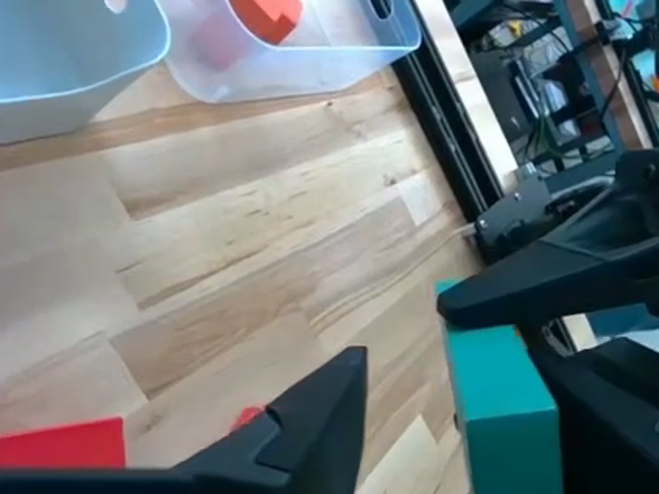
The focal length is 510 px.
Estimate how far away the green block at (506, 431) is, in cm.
8.0
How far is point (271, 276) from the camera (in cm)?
34.5
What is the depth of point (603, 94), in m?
1.352
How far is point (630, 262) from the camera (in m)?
0.121
